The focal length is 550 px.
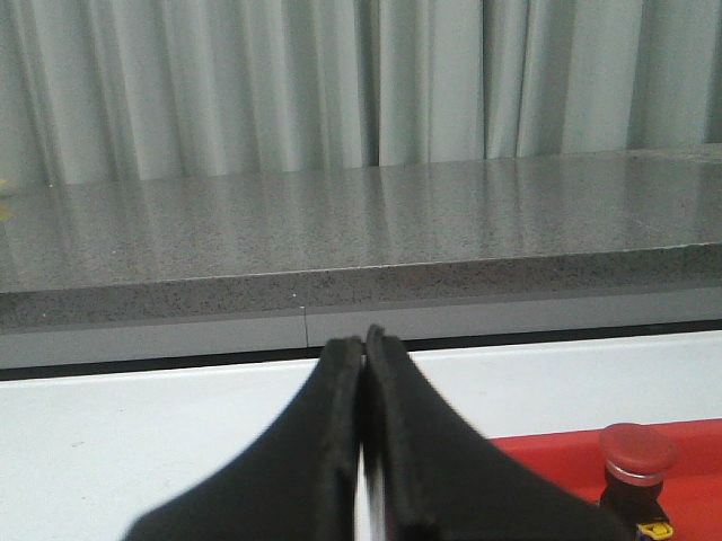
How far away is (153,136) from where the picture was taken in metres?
1.021

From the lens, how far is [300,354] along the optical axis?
583 mm

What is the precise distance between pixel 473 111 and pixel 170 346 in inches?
26.60

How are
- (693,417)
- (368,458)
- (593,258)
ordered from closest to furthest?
(368,458), (693,417), (593,258)

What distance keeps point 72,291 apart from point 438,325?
36.5 centimetres

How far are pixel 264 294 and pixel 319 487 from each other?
0.496 metres

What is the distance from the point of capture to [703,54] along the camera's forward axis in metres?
0.954

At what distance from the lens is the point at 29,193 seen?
3.378ft

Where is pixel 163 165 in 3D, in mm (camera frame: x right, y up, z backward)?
(-374, 151, -1045)

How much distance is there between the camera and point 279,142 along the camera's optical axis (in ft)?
3.357

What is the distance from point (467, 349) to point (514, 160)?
1.863ft

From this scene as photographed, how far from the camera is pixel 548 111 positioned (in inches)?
40.21

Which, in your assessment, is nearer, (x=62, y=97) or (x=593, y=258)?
(x=593, y=258)

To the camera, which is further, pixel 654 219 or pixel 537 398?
pixel 654 219

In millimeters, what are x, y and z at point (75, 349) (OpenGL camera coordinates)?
(-294, -107, -571)

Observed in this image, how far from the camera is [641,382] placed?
49.3 cm

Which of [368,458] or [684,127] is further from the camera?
[684,127]

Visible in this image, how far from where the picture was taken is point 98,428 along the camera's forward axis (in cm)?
47.7

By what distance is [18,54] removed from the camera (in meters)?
0.990

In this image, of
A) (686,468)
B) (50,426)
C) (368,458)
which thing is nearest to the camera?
(368,458)

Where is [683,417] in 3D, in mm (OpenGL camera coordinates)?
(254, -137, -442)

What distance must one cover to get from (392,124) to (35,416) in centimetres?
70.8

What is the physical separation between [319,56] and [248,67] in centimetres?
13.2
